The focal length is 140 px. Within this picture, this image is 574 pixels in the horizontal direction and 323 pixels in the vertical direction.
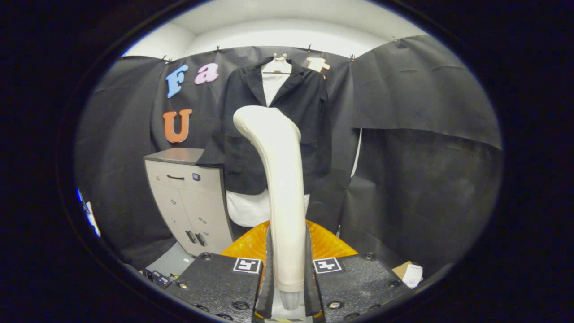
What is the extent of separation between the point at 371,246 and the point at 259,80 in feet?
4.318

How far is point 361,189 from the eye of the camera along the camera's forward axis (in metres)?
0.985

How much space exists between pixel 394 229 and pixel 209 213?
3.465 ft

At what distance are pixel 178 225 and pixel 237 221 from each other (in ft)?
1.641

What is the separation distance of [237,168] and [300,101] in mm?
387

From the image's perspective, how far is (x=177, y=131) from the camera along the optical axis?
0.895m

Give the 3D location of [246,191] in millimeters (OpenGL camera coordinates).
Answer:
(-176, -126, -541)

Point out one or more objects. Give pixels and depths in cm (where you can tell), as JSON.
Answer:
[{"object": "grey cabinet", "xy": [190, 193], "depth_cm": 55.9}, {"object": "white shirt", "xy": [274, 83], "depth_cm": 50.6}, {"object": "black jacket", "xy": [305, 116], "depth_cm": 53.5}, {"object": "cream-white garment steamer", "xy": [280, 179]}, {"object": "white hanger", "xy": [278, 60]}, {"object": "white label", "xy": [410, 272]}]

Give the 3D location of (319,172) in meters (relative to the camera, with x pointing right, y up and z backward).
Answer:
(0.122, -0.043, -0.623)

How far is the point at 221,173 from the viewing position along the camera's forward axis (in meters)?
0.547

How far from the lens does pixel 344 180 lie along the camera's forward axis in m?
1.090

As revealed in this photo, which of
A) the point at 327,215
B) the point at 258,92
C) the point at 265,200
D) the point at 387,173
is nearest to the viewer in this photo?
the point at 258,92

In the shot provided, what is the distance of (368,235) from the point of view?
806 millimetres

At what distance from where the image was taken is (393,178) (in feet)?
2.269

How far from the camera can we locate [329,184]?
110.5cm

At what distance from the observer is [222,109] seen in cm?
53.9

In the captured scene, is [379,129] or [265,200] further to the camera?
[379,129]

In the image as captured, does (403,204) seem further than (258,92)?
Yes
